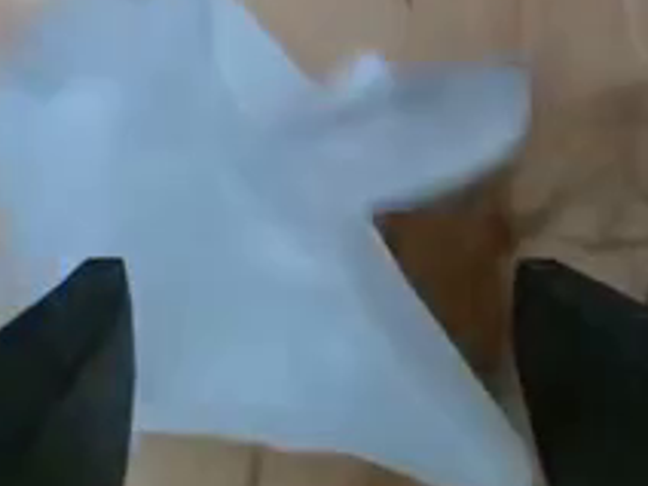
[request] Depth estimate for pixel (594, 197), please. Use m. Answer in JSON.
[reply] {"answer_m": 0.136}
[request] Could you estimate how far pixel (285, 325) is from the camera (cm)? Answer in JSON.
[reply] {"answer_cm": 12.5}
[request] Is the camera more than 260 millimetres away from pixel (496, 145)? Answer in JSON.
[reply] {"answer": false}
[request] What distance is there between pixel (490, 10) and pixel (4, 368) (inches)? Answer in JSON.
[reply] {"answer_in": 3.4}
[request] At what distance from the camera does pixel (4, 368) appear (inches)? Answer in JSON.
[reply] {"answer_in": 3.0}
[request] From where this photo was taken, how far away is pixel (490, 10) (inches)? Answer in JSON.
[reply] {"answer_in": 5.3}
